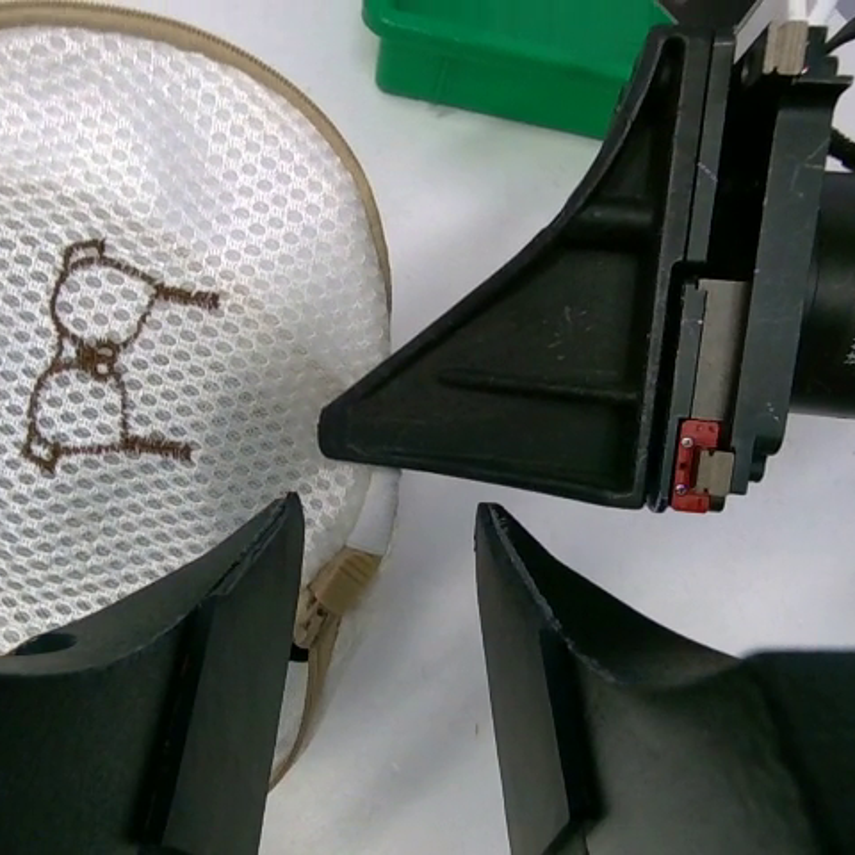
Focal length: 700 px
Exercise: find the lateral displacement from the fingertips to the green tray seen at (547, 63). Answer in a sentence.
The lateral offset of the green tray seen at (547, 63) from the gripper fingertips is 7.2 centimetres to the right.
